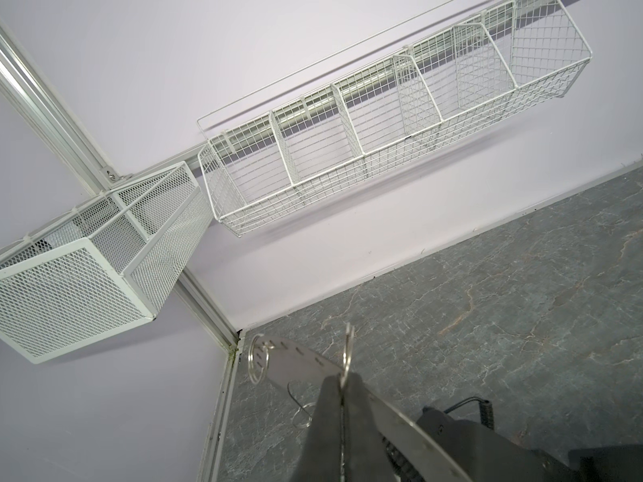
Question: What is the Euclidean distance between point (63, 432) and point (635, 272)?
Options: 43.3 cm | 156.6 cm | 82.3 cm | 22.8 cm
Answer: 82.3 cm

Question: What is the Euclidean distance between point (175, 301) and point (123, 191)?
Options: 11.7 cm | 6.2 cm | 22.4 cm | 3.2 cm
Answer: 22.4 cm

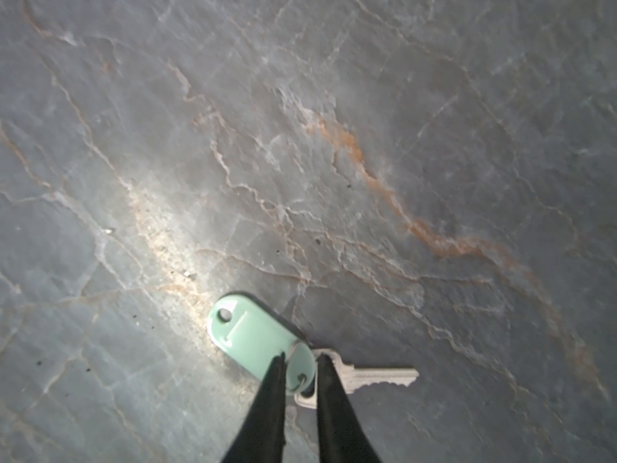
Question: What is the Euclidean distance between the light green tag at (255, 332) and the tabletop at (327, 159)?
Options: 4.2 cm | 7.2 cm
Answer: 7.2 cm

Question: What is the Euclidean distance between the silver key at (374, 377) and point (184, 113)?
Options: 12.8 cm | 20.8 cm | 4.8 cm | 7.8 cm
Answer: 12.8 cm

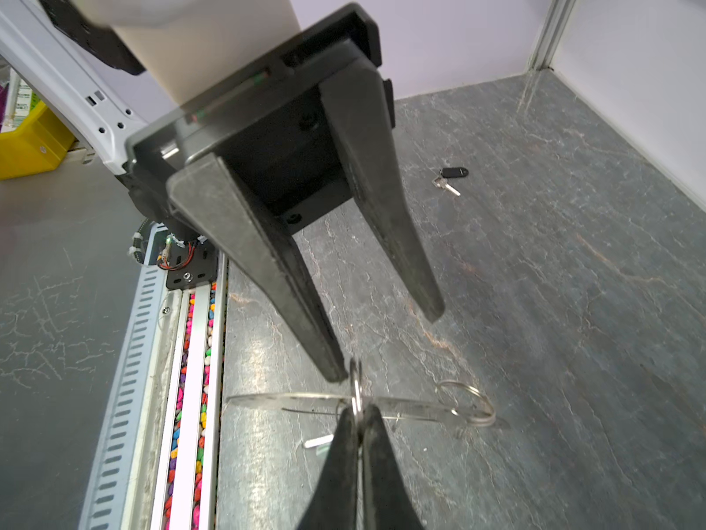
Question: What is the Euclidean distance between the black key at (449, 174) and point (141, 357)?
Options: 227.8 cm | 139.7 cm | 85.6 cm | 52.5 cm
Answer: 52.5 cm

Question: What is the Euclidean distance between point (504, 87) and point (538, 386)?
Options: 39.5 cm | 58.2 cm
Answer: 58.2 cm

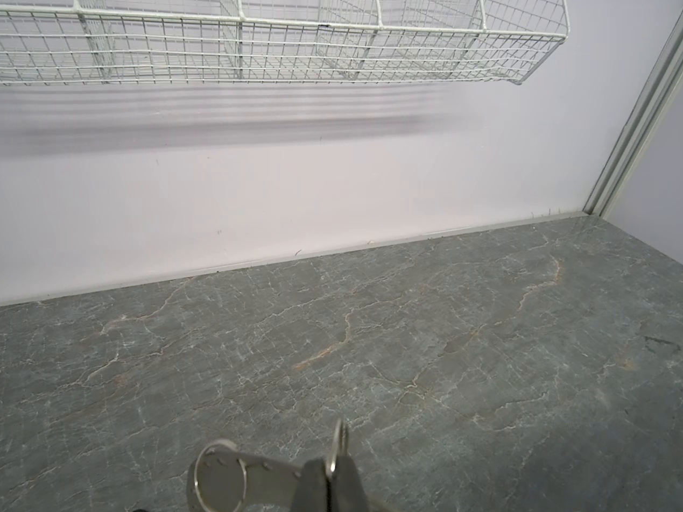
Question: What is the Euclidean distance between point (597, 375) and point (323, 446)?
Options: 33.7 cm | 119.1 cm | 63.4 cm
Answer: 33.7 cm

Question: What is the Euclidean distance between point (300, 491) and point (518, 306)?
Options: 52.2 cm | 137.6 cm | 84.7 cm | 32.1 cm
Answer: 52.2 cm

